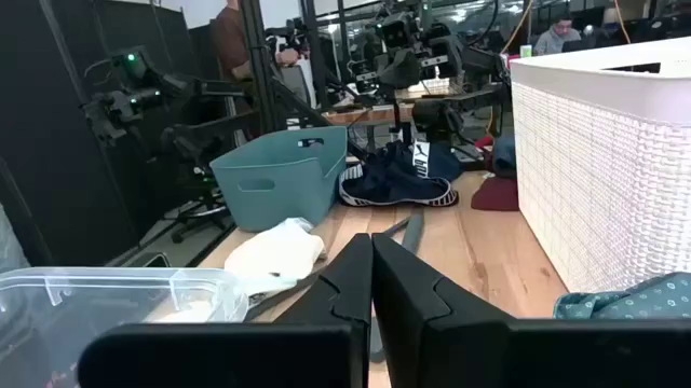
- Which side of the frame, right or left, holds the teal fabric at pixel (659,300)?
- Right
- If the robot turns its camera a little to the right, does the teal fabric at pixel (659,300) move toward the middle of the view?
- Yes
